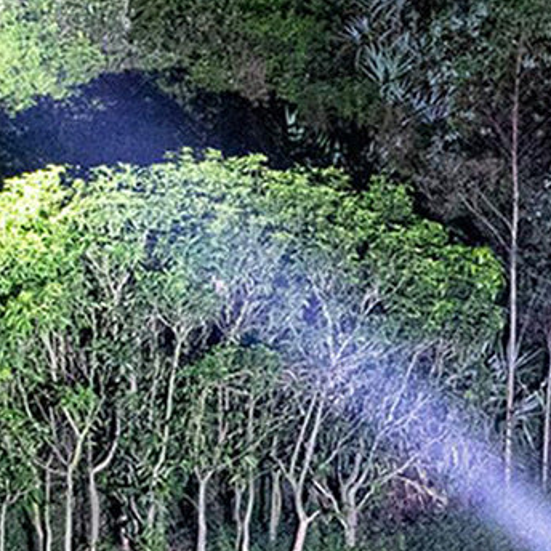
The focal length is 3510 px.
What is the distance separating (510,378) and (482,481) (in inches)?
68.8

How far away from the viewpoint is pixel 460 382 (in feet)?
157

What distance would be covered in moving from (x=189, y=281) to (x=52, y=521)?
5971mm

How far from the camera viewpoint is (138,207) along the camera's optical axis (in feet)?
133

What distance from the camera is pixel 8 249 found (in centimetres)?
3854

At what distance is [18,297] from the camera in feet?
128

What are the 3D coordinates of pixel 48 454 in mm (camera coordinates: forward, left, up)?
(44057, 2843, -2240)

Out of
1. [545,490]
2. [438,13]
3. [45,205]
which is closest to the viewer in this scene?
[45,205]

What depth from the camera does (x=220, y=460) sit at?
43.0 m

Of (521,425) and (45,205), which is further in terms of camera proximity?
(521,425)

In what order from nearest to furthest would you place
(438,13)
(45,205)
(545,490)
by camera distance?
(45,205), (545,490), (438,13)

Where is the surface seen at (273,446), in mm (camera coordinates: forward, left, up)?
(43829, 30, -2128)

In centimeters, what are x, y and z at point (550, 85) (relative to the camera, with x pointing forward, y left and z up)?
(5611, -438, 302)

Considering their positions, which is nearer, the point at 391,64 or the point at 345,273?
the point at 345,273

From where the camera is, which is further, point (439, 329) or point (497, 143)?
point (497, 143)

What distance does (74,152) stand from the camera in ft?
186

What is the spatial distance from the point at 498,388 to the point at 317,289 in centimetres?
892

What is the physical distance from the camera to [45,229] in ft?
129

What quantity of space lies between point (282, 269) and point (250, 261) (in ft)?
2.95

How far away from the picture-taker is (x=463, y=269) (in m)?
44.0

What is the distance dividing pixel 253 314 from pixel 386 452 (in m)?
3.61

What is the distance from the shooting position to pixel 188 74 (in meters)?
63.2

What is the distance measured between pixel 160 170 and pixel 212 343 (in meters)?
5.19
